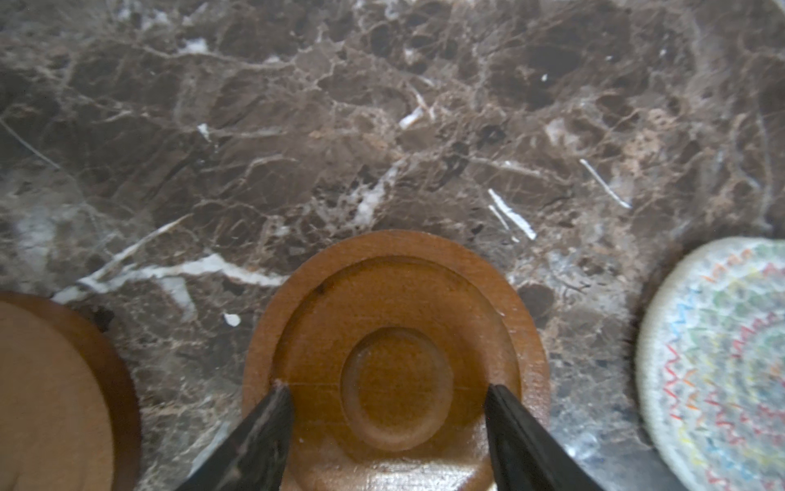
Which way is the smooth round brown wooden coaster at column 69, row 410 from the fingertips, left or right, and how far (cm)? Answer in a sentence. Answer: The side offset from the fingertips to the smooth round brown wooden coaster at column 69, row 410 works out to 11.0 cm left.
